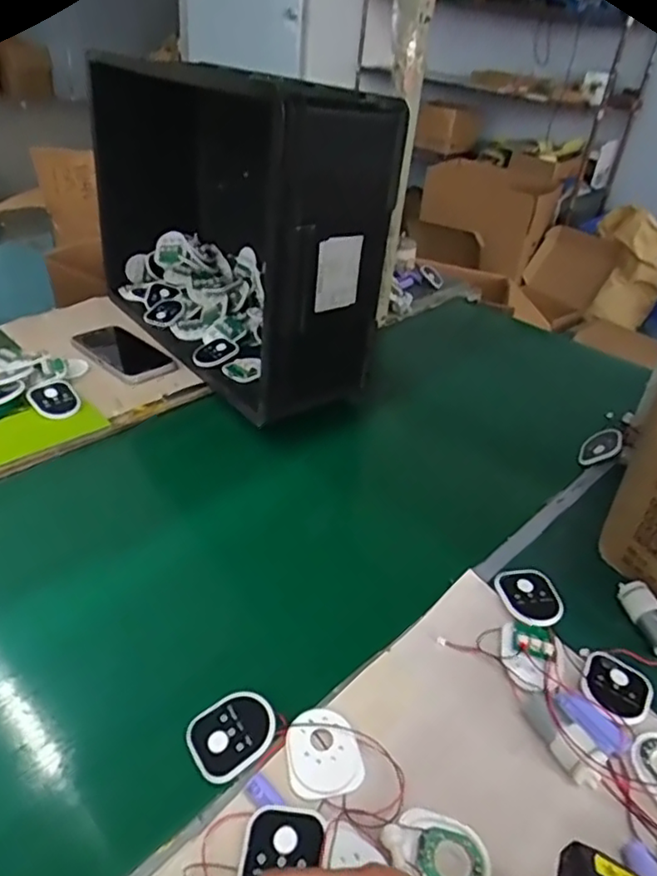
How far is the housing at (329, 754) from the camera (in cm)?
41.1
